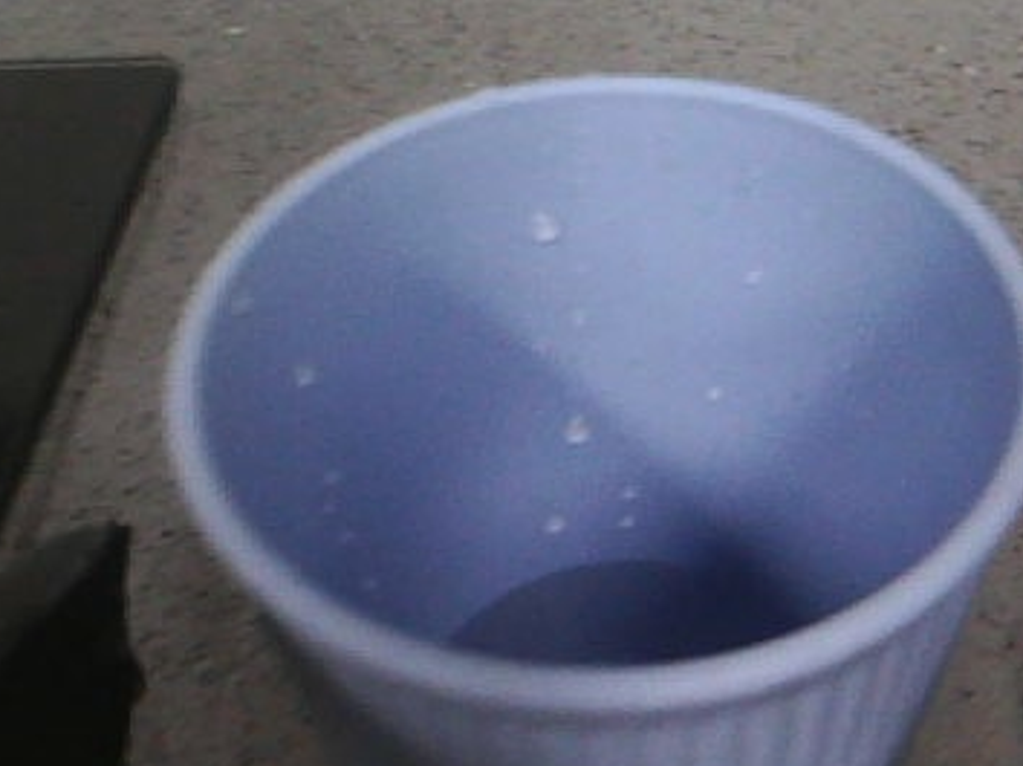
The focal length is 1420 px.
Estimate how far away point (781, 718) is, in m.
0.114
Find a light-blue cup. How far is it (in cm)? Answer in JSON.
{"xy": [611, 409], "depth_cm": 19.0}
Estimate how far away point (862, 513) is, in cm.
17.1
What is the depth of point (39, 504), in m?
0.263
